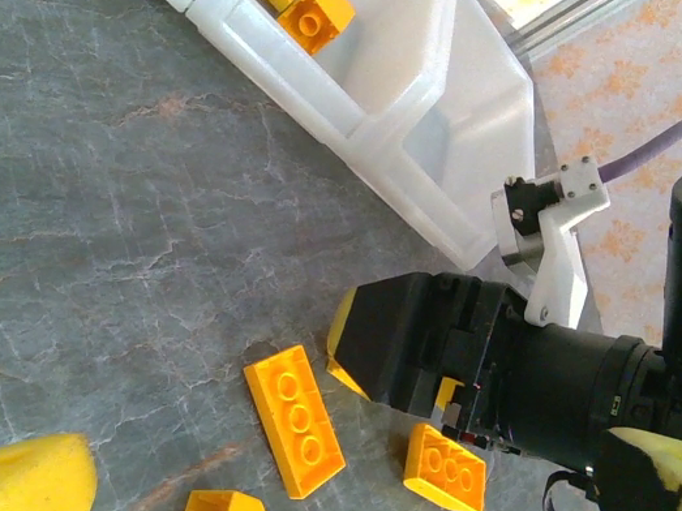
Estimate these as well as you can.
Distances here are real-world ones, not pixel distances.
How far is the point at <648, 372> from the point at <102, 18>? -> I'd say 278 millimeters.
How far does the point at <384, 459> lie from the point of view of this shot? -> Looks like 287 millimeters.
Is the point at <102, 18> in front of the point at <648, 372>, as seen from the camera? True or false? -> false
